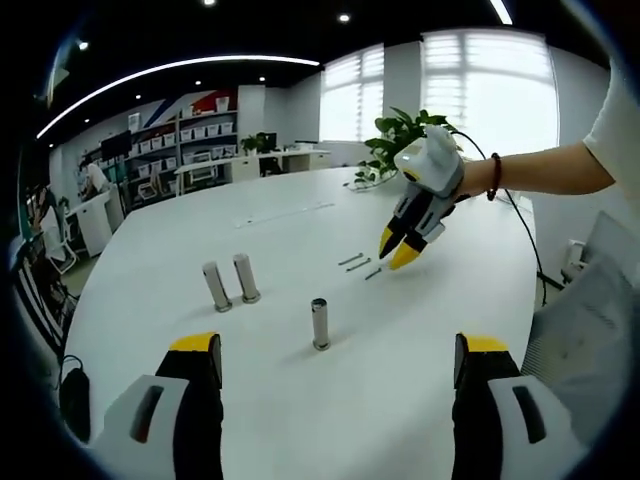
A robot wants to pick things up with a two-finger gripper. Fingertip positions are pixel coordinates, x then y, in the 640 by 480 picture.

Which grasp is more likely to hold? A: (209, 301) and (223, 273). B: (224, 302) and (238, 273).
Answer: A

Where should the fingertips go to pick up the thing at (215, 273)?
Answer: [[201, 292], [230, 281]]

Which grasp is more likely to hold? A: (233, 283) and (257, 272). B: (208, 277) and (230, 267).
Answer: A

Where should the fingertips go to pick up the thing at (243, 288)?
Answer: [[230, 282], [261, 274]]

